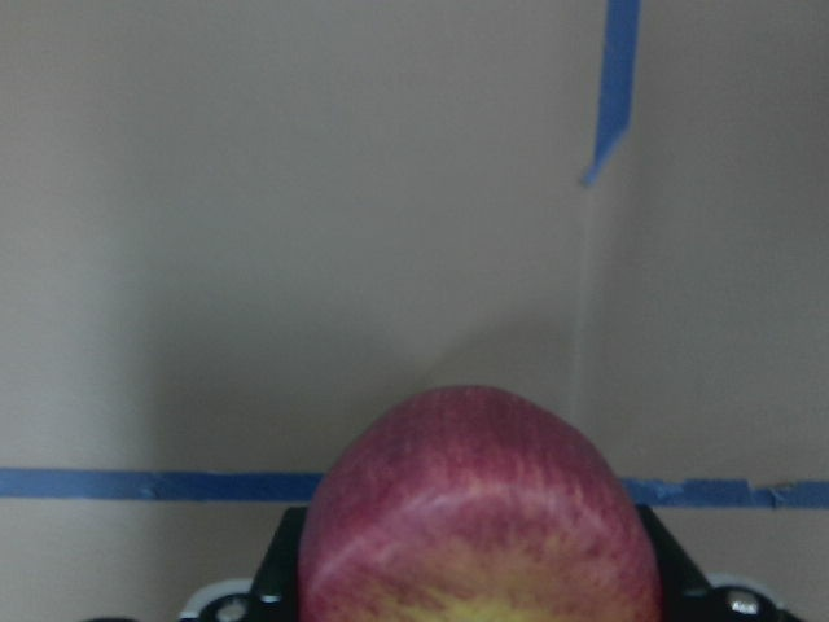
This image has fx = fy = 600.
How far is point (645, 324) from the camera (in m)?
0.170
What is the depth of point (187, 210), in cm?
16.3
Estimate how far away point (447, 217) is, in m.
0.165
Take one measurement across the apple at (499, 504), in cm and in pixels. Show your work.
Real span: about 7.0 cm
Edges: (311, 504), (631, 504)
Apparent span = 631 - 311 = 320 px
